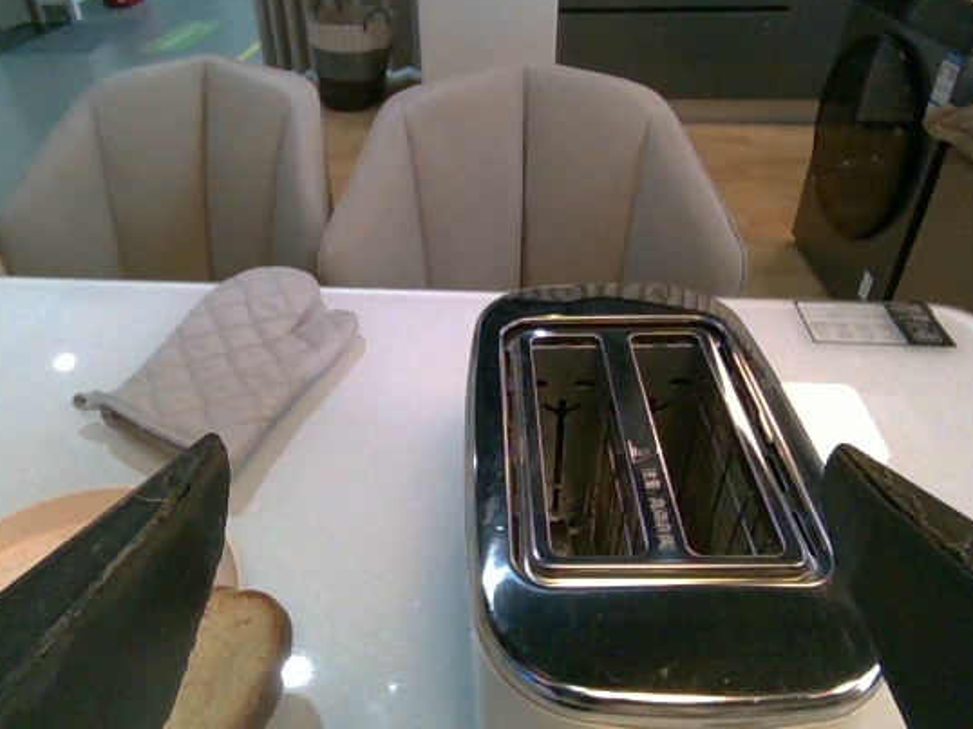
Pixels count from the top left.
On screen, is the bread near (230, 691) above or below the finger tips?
below

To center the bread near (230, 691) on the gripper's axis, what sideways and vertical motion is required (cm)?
left by 12.5, down by 27.7

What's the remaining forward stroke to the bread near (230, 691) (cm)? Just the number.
13.5

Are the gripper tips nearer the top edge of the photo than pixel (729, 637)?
yes

